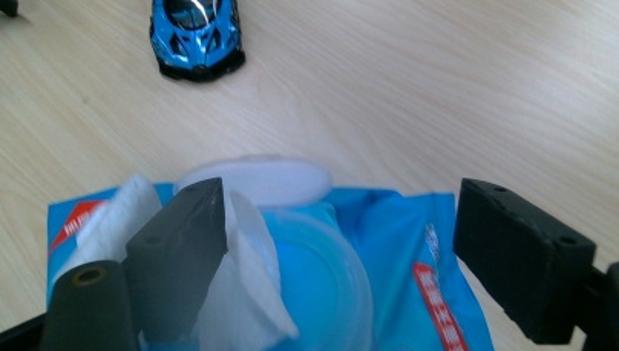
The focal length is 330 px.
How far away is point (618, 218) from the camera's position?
219mm

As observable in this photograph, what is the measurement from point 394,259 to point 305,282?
47 millimetres

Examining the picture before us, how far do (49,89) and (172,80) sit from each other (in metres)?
0.093

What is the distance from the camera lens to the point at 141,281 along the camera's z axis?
2.50 inches

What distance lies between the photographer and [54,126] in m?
0.241

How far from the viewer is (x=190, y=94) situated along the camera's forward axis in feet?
0.831

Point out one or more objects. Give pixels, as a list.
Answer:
- white wipe (241, 287)

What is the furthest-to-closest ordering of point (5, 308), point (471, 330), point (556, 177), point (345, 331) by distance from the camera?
point (556, 177) → point (5, 308) → point (471, 330) → point (345, 331)

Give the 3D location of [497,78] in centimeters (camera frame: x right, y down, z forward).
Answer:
(14.9, -7.7, 26.2)

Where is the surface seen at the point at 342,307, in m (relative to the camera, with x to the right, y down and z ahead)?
(0.013, 0.051, 0.127)

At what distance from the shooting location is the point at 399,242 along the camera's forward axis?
0.160 metres

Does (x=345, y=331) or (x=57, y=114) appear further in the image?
(x=57, y=114)

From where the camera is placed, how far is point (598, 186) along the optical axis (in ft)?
0.748

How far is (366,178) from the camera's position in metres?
0.228

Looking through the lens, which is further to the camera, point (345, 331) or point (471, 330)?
point (471, 330)

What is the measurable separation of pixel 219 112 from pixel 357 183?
0.373ft

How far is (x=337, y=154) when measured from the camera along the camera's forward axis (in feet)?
0.772

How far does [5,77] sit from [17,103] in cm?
2.9
